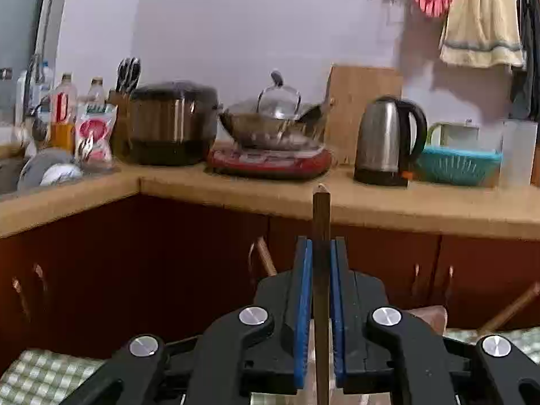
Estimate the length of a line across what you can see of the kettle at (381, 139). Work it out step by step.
True size ≈ 17.6 cm
Opposite edges: (358, 137), (424, 145)
Size in the image = √((424 - 358)² + (145 - 137)²) = 66 px
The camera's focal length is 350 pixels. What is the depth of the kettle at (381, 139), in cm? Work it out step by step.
Depth = focal length × true size / size in the image = 350 × 17.6 / 66 = 93.3 cm
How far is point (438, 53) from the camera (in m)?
1.17
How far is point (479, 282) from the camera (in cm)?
67.9
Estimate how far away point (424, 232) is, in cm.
68.7
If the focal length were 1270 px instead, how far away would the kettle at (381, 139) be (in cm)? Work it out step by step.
Depth = focal length × true size / size in the image = 1270 × 17.6 / 66 = 338.7 cm
